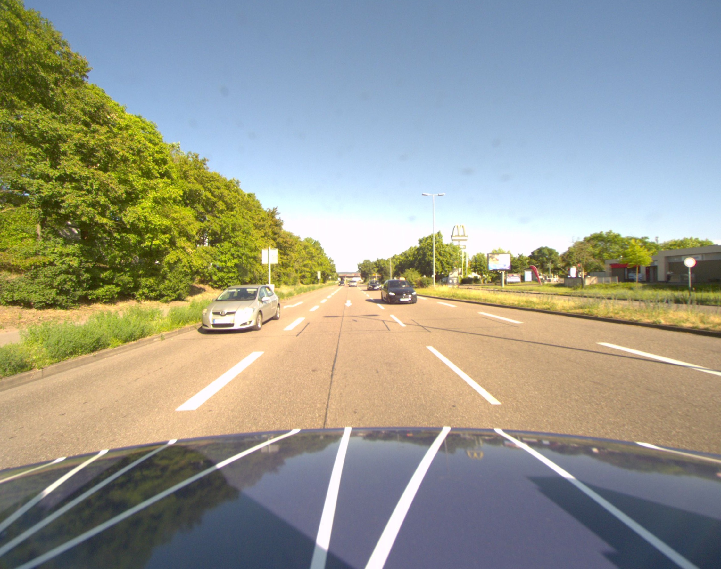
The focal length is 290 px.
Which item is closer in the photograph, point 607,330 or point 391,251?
point 607,330

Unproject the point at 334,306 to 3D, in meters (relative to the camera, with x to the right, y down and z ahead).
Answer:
(-1.68, 1.38, 18.39)

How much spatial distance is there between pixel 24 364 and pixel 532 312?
15507 millimetres

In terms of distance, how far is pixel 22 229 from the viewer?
11418 millimetres

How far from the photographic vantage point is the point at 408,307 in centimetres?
1684

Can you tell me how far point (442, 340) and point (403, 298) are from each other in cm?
1039

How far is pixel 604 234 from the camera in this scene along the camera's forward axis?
60.4 m

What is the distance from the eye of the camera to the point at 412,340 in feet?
25.9

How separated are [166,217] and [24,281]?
20.4ft

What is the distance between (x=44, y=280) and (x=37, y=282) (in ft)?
1.09

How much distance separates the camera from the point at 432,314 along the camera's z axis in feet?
43.8

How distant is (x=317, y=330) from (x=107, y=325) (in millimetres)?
5632

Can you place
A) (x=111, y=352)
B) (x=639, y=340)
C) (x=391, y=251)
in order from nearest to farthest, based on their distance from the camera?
(x=111, y=352)
(x=639, y=340)
(x=391, y=251)

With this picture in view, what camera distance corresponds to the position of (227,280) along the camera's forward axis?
24.6m

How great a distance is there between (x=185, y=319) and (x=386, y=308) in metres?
10.2

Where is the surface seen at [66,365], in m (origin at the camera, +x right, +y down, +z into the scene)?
(-5.78, 1.59, 5.49)

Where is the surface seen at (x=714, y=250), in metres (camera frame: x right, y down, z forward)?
(40.03, -3.84, 34.80)

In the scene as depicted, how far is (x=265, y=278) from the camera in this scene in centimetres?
3447

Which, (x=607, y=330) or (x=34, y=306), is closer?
(x=607, y=330)

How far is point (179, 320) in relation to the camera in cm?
932

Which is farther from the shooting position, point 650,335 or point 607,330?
point 607,330

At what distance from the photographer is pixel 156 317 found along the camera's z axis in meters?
9.55

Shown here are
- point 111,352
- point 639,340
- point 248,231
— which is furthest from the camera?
point 248,231
